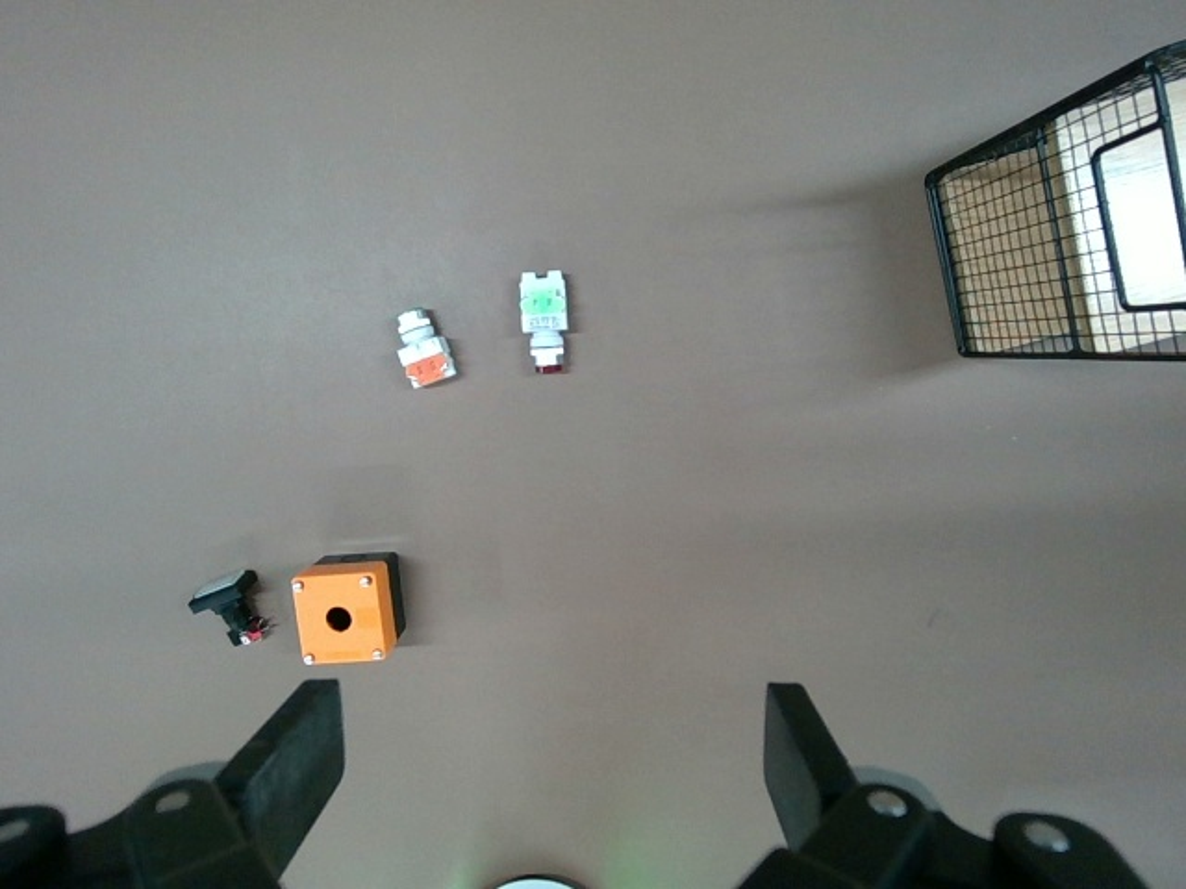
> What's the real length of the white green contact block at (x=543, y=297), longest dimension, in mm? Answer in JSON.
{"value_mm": 80}
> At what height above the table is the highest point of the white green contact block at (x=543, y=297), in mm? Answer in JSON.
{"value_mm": 30}
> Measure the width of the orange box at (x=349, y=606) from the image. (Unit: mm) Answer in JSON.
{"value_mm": 85}
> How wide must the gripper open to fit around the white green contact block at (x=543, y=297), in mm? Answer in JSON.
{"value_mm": 38}
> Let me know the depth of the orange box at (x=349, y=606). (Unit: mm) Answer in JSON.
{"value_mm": 595}
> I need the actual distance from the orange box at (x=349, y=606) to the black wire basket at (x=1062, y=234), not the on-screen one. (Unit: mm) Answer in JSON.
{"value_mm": 586}
